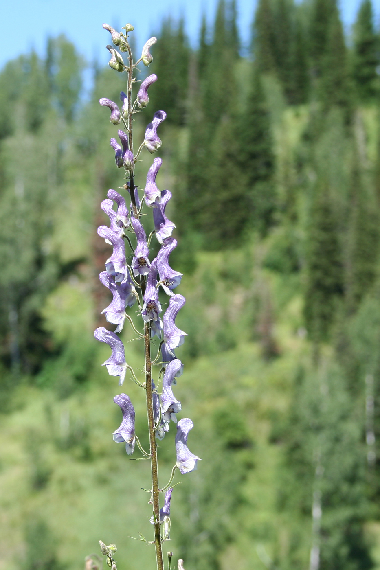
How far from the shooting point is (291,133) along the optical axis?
71312mm

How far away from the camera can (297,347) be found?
154 ft

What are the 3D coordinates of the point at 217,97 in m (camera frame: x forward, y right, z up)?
(71.00, 3.54, 23.89)

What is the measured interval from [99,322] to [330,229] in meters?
21.9

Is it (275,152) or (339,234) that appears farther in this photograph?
(275,152)

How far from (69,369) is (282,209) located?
29320 mm

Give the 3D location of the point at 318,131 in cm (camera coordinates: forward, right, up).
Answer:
(6456, 1489, 1785)

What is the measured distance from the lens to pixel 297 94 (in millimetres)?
78312

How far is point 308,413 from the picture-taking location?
100ft

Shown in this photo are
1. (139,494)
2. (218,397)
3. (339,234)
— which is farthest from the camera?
(339,234)

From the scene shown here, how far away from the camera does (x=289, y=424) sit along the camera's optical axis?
112 feet

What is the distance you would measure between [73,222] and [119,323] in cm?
5690

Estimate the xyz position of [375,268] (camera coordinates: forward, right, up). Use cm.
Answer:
(4697, 1565, 139)

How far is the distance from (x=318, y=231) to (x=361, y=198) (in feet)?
18.4

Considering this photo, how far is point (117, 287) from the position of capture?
11.6ft

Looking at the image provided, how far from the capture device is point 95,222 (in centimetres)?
4462

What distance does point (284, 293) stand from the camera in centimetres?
5209

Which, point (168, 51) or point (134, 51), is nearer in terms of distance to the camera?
point (134, 51)

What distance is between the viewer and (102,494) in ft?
109

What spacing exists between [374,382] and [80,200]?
1609 inches

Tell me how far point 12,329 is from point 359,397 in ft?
85.4

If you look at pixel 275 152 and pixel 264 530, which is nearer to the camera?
pixel 264 530

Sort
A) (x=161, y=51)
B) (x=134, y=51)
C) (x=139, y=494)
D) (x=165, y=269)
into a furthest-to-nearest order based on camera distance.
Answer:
(x=161, y=51)
(x=134, y=51)
(x=139, y=494)
(x=165, y=269)
